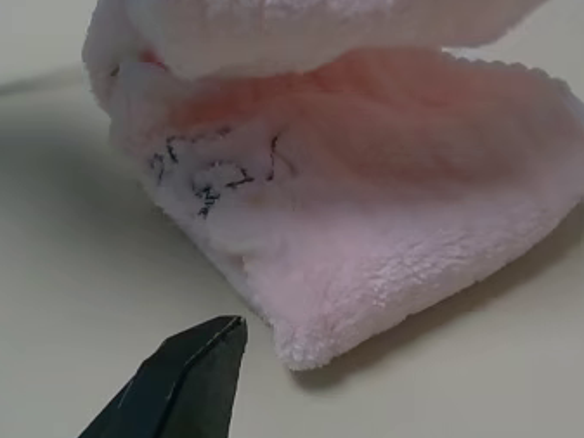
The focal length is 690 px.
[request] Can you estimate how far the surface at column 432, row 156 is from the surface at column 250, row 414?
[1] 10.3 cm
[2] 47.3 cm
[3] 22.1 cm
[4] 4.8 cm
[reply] [1] 10.3 cm
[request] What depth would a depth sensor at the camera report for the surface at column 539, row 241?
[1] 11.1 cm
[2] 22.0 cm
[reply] [2] 22.0 cm
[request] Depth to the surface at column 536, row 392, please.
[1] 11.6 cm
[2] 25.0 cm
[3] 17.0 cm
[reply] [3] 17.0 cm
